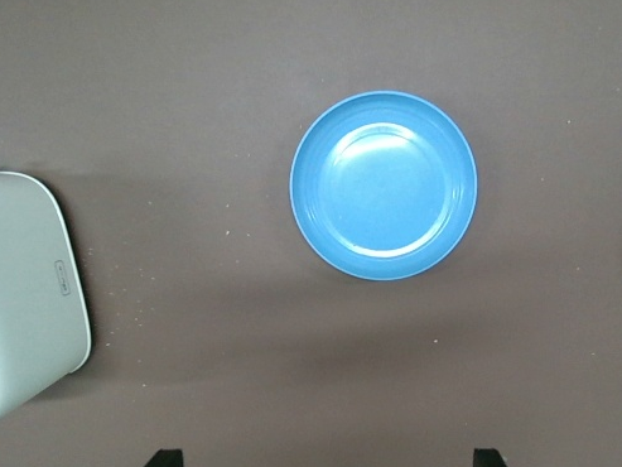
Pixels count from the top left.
> Which side of the white toaster is its far side from the gripper, left or right, as the camera sees it?
Left
> Compared with panning right, does panning the camera left carry less or more chance of the white toaster blocking the middle of the view?
More
